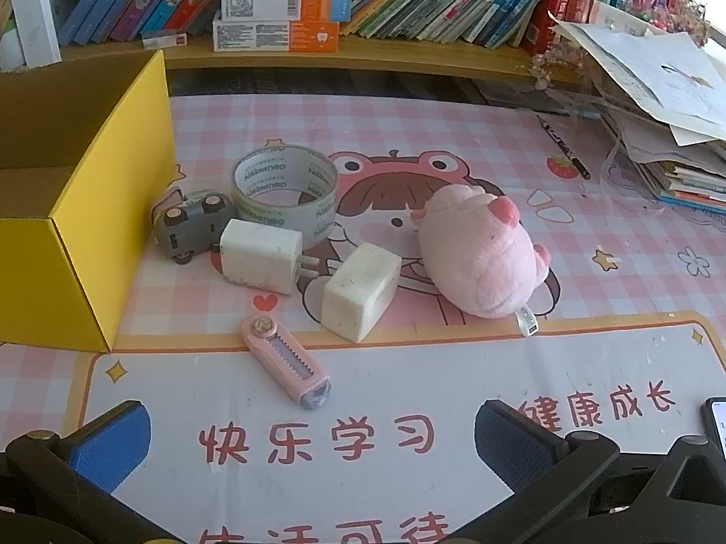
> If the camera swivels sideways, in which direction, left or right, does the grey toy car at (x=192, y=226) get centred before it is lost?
left
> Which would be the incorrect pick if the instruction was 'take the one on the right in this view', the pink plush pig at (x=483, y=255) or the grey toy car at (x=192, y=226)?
the grey toy car
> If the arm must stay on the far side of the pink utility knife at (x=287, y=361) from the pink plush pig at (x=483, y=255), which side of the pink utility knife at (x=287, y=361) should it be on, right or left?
left
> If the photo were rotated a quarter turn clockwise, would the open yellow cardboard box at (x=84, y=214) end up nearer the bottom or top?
top
